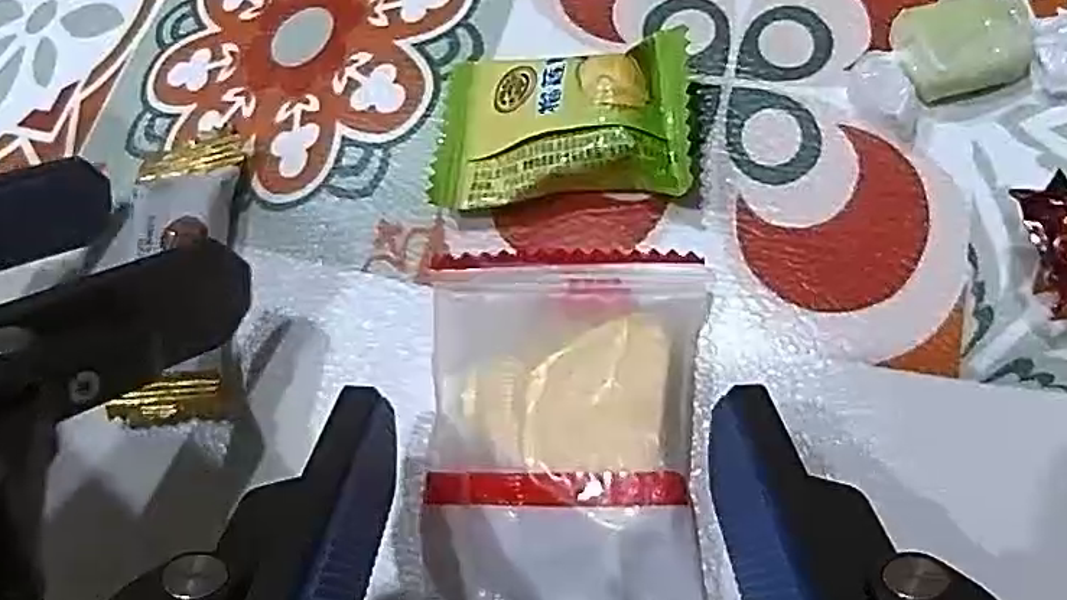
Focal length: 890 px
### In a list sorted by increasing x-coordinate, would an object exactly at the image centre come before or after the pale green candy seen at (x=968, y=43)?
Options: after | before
before

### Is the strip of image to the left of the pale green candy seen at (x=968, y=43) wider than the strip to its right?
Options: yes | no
yes

